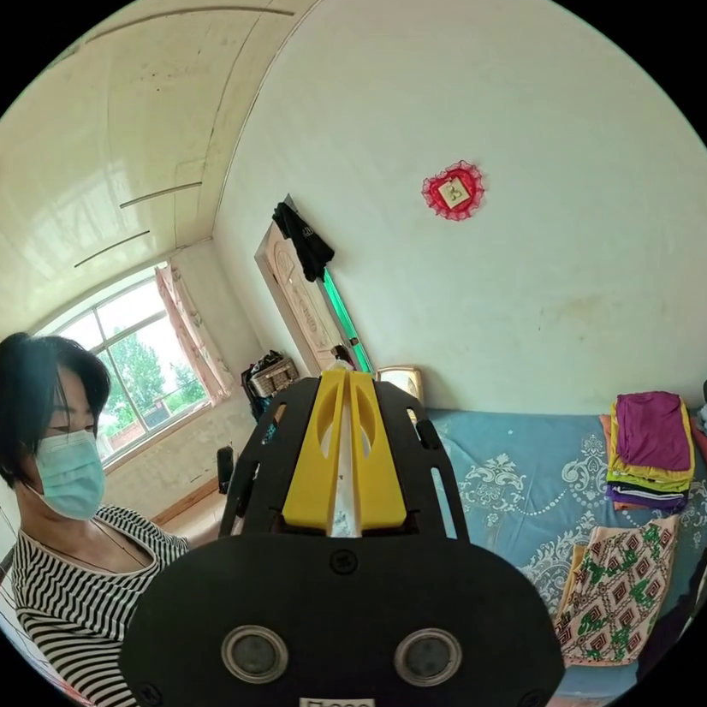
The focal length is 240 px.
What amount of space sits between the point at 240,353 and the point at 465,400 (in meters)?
3.051

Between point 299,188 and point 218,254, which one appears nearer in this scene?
point 299,188

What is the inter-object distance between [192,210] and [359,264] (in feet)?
8.539

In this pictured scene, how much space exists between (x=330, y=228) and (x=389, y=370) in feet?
3.360

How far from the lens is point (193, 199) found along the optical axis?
218.9 cm

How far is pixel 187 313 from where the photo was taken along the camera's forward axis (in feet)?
9.407

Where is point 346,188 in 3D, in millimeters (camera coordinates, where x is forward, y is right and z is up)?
(1242, -35, 973)

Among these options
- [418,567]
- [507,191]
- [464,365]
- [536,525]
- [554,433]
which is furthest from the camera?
[464,365]

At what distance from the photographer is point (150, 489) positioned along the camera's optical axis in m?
2.274

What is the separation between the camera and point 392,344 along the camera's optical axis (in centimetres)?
156.5

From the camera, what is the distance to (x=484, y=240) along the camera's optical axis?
878 mm

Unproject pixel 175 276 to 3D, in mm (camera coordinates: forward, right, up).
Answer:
(2804, -2548, 1169)

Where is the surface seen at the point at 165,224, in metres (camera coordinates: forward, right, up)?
(2.247, -2.347, 1.709)

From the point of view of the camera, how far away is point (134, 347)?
104.74 inches

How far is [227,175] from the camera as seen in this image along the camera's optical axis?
212.0 centimetres

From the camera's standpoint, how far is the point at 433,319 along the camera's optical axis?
1.253 meters

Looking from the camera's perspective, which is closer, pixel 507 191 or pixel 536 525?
pixel 536 525

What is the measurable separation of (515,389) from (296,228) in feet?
5.616

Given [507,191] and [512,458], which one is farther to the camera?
[512,458]

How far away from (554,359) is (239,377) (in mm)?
3484

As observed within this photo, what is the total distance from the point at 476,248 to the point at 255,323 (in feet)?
9.955

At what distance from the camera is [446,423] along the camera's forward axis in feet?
4.257

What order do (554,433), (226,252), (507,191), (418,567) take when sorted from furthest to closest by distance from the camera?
(226,252)
(554,433)
(507,191)
(418,567)
